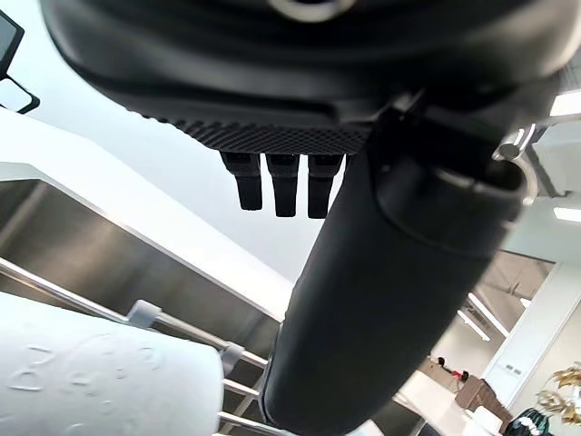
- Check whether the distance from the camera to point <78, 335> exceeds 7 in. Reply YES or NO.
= NO
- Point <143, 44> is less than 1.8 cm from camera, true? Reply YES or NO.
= NO
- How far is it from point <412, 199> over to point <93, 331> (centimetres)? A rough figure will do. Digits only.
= 15
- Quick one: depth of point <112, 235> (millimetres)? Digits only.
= 303
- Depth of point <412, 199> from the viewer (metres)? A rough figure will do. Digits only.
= 0.05
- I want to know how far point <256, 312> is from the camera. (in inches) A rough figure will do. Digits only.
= 15
